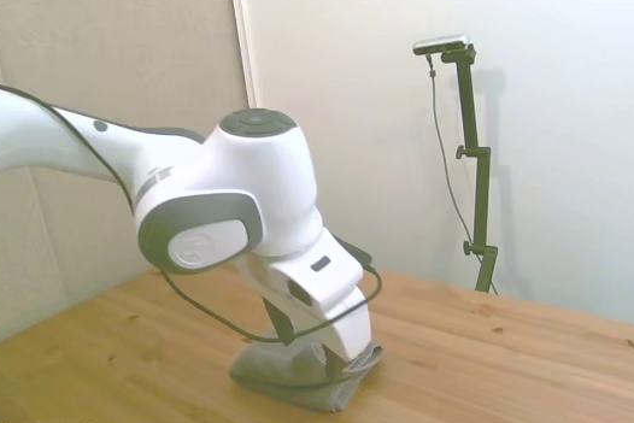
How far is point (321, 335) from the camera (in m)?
0.513
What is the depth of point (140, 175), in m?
0.472
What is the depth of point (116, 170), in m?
0.491
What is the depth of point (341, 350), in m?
0.489
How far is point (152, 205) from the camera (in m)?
0.409
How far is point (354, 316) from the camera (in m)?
0.470
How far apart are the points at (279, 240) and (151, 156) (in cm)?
15.7
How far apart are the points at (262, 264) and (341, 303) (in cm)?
8.8
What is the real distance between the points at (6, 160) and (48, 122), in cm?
5.1
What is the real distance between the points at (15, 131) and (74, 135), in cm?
6.2
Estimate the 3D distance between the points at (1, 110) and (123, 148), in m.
0.123
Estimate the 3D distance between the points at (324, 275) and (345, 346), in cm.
7.8
